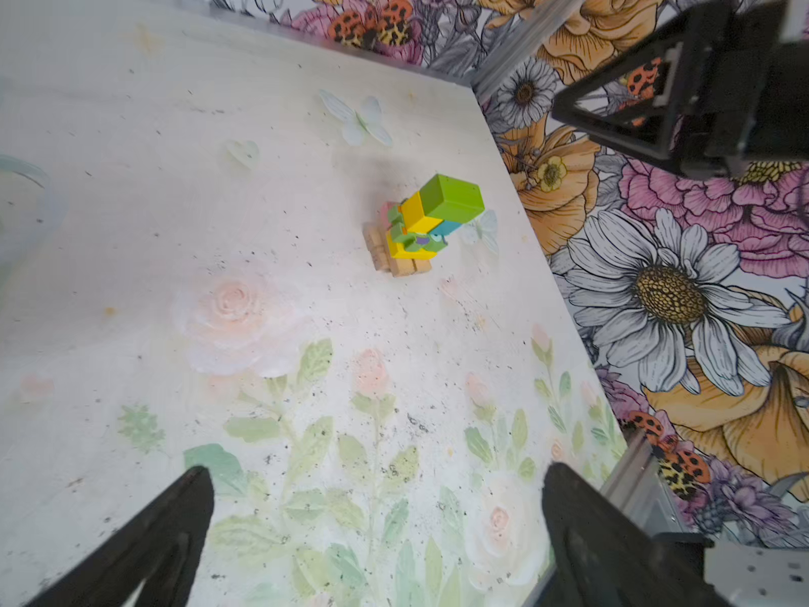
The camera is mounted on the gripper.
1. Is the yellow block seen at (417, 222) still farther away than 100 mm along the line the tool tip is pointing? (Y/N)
Y.
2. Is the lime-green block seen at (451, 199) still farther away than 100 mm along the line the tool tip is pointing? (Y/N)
Y.
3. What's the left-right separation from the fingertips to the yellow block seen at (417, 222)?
4 cm to the right.
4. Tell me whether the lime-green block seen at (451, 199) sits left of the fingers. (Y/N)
N.
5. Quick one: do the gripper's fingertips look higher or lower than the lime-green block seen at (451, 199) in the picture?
Lower.
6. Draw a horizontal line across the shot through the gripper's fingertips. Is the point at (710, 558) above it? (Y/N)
N.
